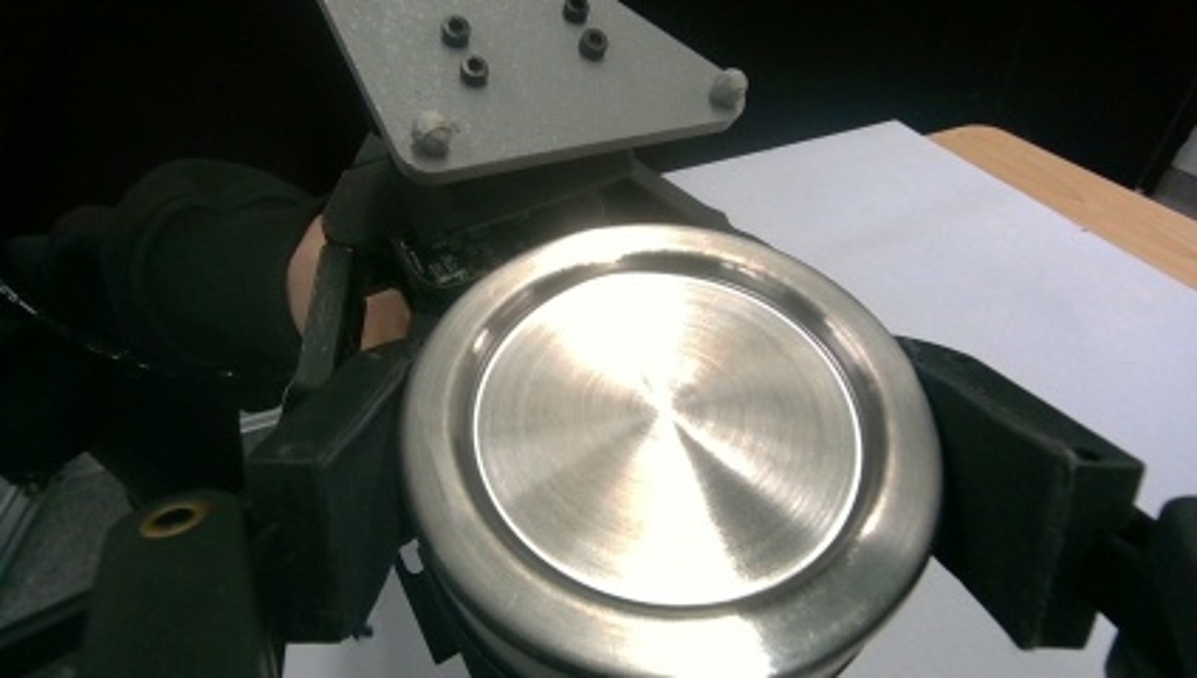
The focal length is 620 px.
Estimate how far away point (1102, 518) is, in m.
0.063
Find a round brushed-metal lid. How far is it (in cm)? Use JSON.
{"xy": [670, 453], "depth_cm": 7.3}
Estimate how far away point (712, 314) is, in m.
0.083
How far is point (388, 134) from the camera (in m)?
0.089
